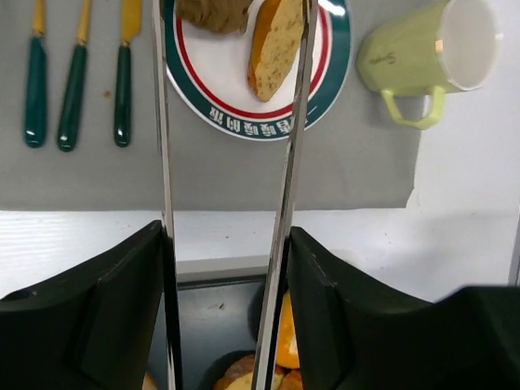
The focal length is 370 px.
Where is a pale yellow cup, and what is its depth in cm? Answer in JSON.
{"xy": [437, 51], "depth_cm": 30.0}
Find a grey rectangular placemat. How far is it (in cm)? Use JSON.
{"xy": [358, 163], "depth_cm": 41.1}
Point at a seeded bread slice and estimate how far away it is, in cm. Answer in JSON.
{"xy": [280, 21], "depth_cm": 31.5}
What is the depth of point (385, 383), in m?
0.06
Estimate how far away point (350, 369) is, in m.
0.07
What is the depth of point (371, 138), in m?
0.41
